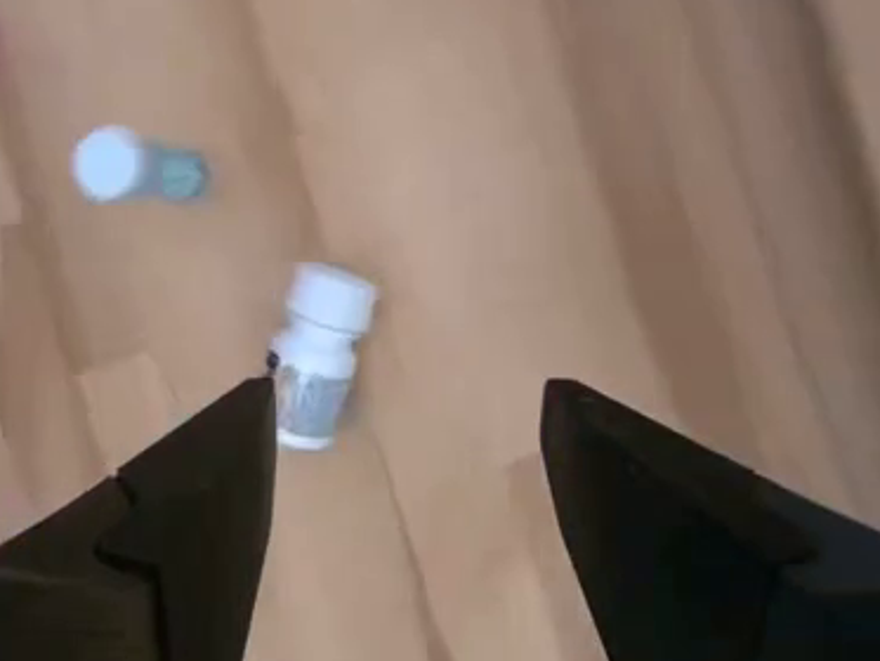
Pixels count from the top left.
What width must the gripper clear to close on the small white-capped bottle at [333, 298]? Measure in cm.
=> It's about 3.4 centimetres across.
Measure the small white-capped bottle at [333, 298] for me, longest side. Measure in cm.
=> Maybe 7.4 centimetres.
